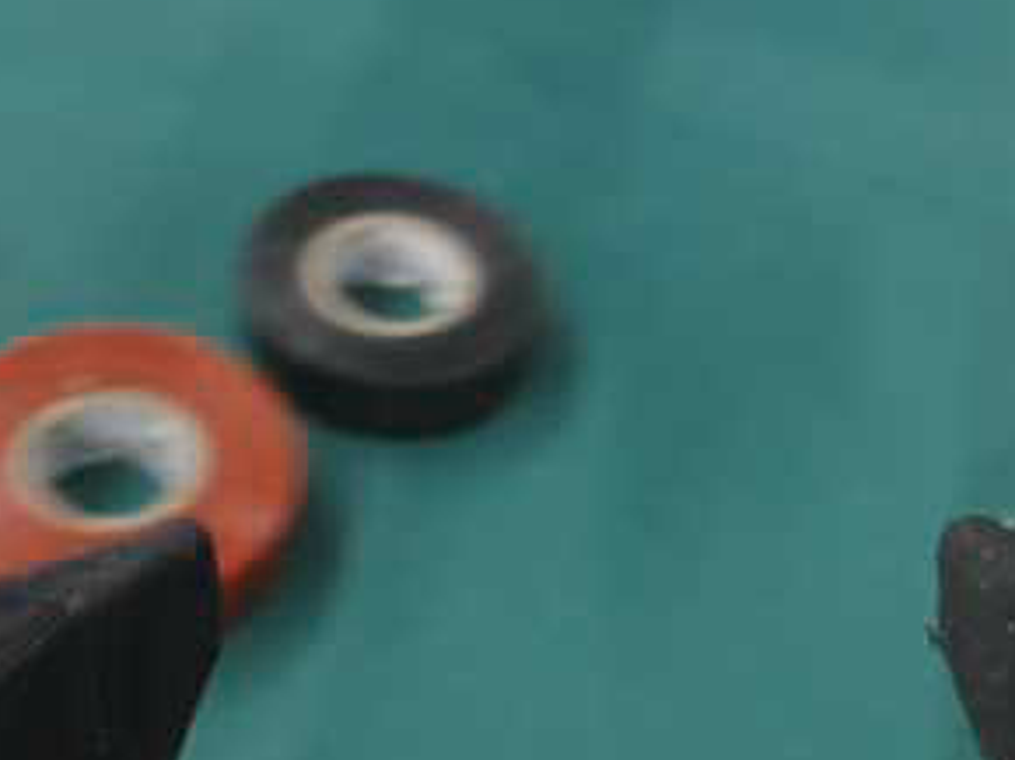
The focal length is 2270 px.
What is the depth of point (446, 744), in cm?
42.8
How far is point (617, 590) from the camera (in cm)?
45.9
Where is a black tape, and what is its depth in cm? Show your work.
Position in the image: (390, 380)
Edge pixels: (243, 304), (540, 304)
Size in the image = 540 - 243 = 297 px
Actual size: about 6.3 cm
Distance = focal length * actual size / size in the image = 2270 * 6.3 / 297 = 48.2 cm
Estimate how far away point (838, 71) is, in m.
0.574
